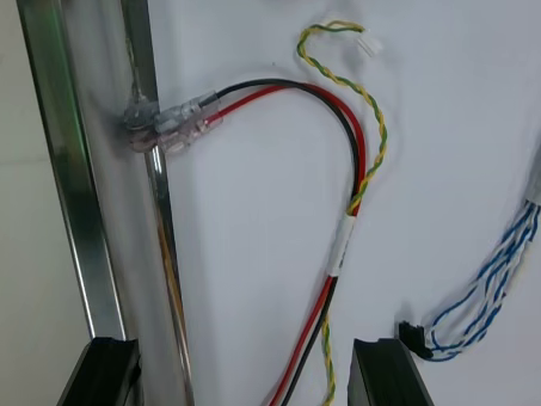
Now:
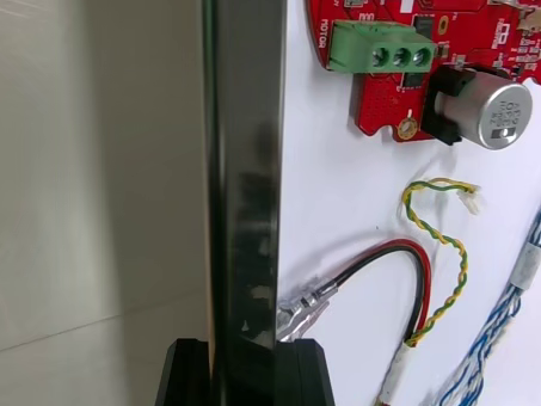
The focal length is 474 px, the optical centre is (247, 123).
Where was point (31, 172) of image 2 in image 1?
out of view
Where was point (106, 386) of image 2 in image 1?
out of view
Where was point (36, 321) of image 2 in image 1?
out of view
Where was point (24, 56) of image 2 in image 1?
out of view
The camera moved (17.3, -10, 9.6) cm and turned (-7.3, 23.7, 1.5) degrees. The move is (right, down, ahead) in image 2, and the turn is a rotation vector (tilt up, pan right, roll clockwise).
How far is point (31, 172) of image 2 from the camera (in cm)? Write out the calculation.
In image 1: out of view, so can't triangulate
Depth by eye ≈ 10.9 cm
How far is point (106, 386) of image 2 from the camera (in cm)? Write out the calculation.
In image 1: out of view, so can't triangulate
Depth by eye ≈ 14.1 cm
